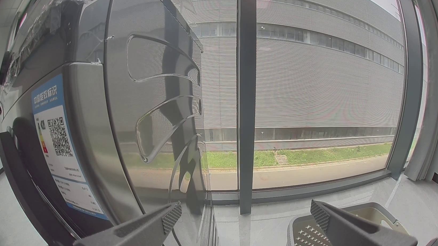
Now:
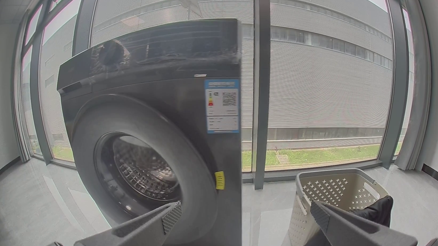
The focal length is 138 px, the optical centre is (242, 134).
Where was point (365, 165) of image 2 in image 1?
[373, 177]
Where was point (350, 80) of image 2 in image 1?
[359, 78]
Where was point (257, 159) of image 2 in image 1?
[241, 181]
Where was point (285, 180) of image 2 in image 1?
[278, 201]
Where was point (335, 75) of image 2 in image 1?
[342, 71]
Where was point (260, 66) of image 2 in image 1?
[241, 56]
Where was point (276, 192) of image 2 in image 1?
[267, 218]
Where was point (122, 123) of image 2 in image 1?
out of view
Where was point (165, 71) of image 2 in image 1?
out of view
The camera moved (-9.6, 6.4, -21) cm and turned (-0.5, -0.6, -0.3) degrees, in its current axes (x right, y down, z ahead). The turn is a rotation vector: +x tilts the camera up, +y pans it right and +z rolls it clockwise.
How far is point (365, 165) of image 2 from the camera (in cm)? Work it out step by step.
Match in image 1: (373, 177)
Lens distortion: too large to triangulate
Depth by eye ≈ 111.0 cm
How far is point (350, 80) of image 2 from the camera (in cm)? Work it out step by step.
Match in image 1: (359, 78)
Lens distortion: too large to triangulate
Depth by eye ≈ 90.3 cm
